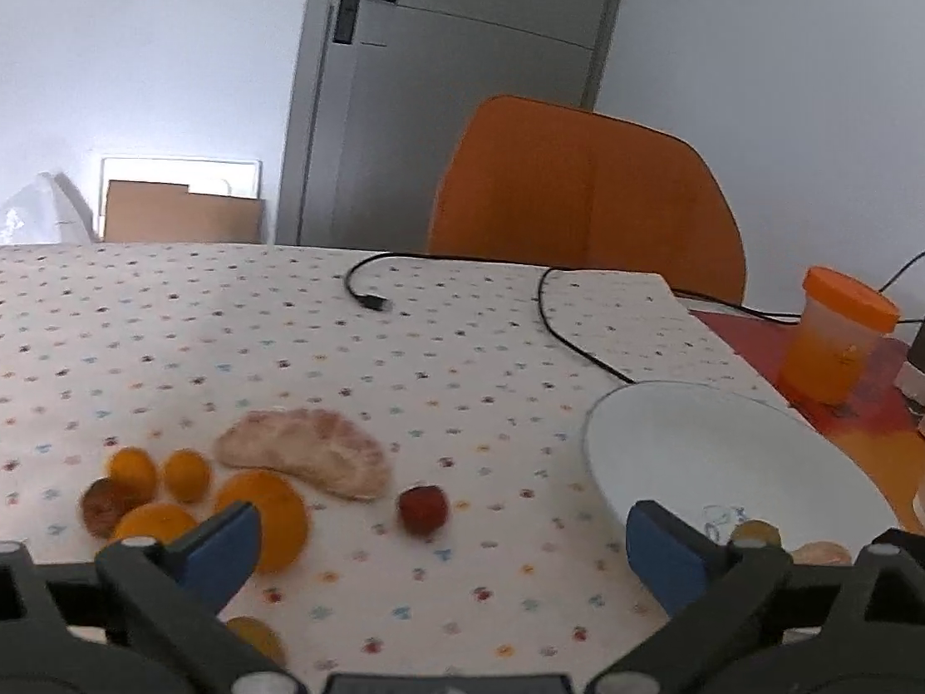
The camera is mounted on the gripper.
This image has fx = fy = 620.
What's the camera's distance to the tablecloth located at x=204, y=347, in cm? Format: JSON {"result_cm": 38.4}
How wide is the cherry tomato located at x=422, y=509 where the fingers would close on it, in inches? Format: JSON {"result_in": 0.9}
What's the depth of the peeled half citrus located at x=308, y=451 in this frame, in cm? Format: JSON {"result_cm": 30.3}
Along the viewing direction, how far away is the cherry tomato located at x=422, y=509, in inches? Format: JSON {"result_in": 10.9}
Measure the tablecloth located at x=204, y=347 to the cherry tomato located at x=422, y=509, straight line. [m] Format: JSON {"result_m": 0.198}
